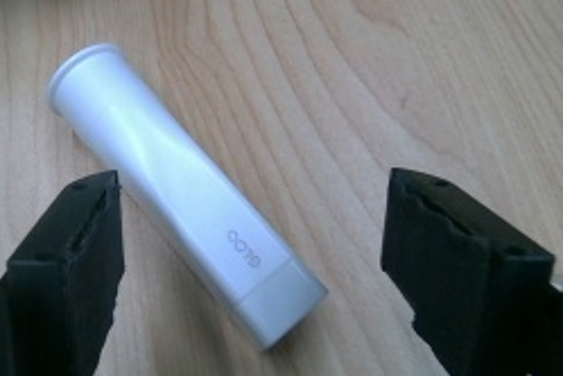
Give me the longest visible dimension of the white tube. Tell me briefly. Maybe 8.8 cm.
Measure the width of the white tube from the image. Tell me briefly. Best guess: 1.9 cm.
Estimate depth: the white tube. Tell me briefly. It's roughly 12.1 cm from the lens.
